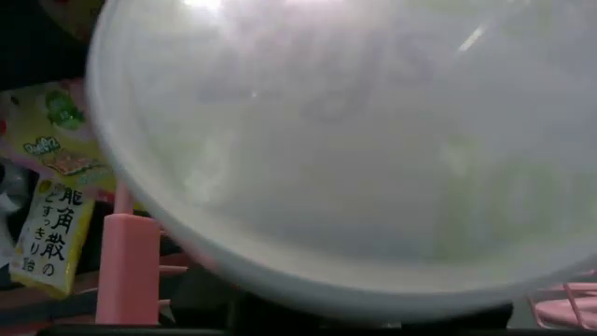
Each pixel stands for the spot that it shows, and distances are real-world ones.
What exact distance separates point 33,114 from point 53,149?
3.6cm

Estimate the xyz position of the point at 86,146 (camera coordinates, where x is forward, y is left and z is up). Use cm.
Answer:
(26.9, 18.5, 2.0)

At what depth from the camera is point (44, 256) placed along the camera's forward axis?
1.378 ft

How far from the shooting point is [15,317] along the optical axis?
50.0 cm

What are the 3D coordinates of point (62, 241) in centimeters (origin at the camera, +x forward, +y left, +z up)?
(41.6, 31.8, -9.8)

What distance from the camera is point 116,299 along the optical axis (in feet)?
0.476

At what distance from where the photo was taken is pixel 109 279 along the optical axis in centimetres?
14.8

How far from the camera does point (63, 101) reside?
244 millimetres

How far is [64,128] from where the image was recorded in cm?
25.9

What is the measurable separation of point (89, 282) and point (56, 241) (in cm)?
7.2

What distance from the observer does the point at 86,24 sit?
0.330 m

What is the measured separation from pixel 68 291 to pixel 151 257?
1.134ft

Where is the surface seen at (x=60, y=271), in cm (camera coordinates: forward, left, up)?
(40.7, 31.5, -13.6)

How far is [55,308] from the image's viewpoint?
1.573 feet

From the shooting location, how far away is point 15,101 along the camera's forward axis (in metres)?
0.262
